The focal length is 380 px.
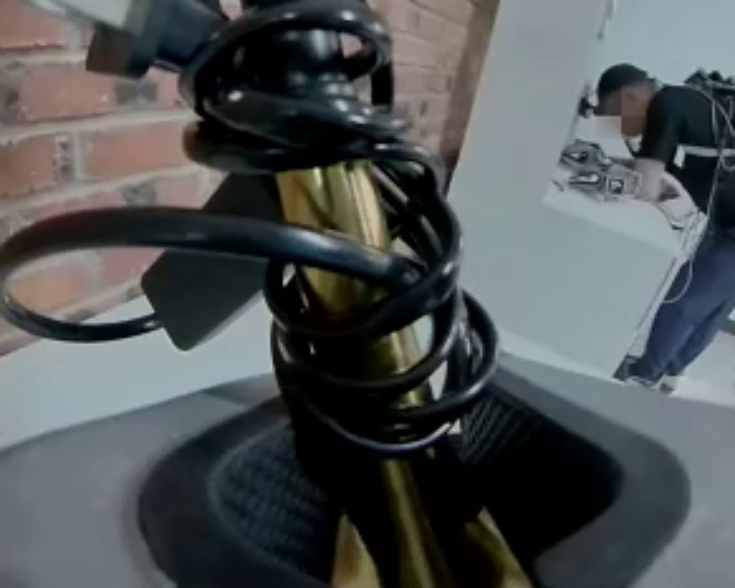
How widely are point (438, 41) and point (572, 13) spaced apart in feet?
1.050

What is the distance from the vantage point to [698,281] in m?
1.022

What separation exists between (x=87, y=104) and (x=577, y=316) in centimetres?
107.0

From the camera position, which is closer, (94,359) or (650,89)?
(94,359)

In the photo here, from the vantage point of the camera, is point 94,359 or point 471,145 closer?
point 94,359

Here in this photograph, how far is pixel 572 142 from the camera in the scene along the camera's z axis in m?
1.156

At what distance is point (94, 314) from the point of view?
37.2 centimetres

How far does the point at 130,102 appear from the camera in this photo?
0.285 meters

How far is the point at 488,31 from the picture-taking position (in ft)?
2.792

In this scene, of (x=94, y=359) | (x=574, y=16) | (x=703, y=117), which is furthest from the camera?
(x=703, y=117)

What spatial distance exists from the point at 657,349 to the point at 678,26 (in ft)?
5.038

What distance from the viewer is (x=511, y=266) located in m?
0.981

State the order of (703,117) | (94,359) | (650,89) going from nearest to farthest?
(94,359)
(703,117)
(650,89)

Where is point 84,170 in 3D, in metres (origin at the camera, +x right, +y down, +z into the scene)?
(-0.251, -0.092, 0.287)

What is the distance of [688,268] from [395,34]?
1.187 m

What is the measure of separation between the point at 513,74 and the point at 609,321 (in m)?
0.681

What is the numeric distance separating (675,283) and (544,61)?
2.947 feet

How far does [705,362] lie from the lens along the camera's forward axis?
1562 mm

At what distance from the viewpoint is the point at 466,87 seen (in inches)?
35.73

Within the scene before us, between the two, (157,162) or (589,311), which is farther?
(589,311)

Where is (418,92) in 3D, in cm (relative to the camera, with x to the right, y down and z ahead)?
(10.1, -41.4, 70.5)

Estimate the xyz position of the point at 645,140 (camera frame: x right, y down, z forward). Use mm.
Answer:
(885, -441, 953)

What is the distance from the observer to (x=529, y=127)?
784 mm
